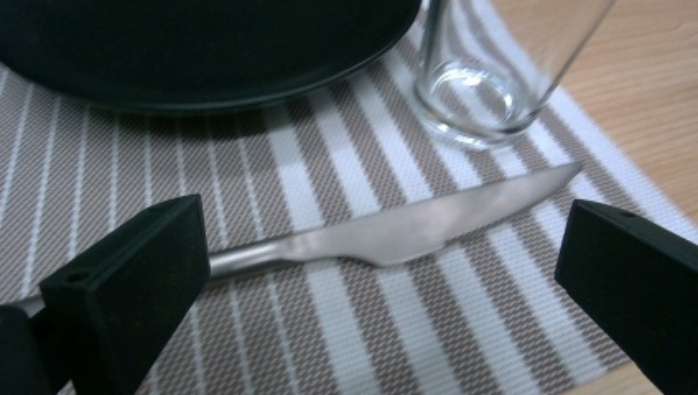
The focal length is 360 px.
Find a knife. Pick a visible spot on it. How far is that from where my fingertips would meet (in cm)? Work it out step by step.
Where the fingertips would meet: at (379, 221), depth ~ 11.4 cm
Knife: at (395, 229), depth ~ 12.9 cm
Forward = object depth - fingertip depth = 12.9 - 11.4 = 1.5 cm
Right of the fingertips ~ 0.7 cm
Down from the fingertips ~ 0.4 cm
Straight-line distance = sqrt(forward**2 + right**2 + down**2) = sqrt(1.5**2 + 0.7**2 + 0.4**2) = 1.7 cm
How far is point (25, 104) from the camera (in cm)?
15.9
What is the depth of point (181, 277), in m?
0.074
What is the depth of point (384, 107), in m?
0.169
